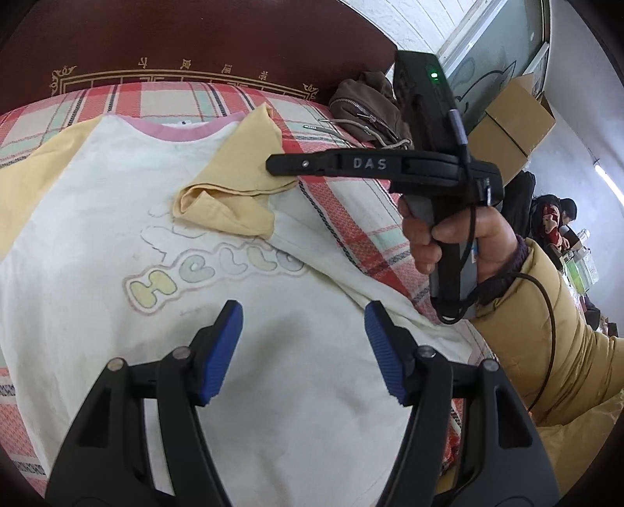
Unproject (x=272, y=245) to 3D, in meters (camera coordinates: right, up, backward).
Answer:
(-0.025, 0.003, -0.184)

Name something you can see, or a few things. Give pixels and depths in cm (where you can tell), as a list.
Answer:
- white T-shirt (117, 203): 13.7 cm
- cardboard box (515, 117)
- brown zip jacket (366, 104): 38.8 cm

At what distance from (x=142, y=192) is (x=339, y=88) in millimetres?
427

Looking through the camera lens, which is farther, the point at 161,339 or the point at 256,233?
the point at 256,233

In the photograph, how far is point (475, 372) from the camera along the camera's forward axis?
0.07 meters

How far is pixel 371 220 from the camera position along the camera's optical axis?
0.889 feet

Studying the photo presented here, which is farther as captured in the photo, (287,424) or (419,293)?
(419,293)

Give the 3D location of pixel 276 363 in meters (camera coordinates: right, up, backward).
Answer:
(-0.017, -0.070, -0.136)

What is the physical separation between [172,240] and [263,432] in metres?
0.14

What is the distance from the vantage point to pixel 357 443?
0.12m

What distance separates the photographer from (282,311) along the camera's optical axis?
0.16m

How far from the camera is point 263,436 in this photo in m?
0.10

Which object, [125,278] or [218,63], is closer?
[125,278]

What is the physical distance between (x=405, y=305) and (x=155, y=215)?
8.54 inches

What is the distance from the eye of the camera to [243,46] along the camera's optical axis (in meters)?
0.27

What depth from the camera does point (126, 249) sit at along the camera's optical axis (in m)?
0.13

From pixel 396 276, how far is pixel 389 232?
6.5 centimetres

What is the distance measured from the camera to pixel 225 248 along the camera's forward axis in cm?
16.3
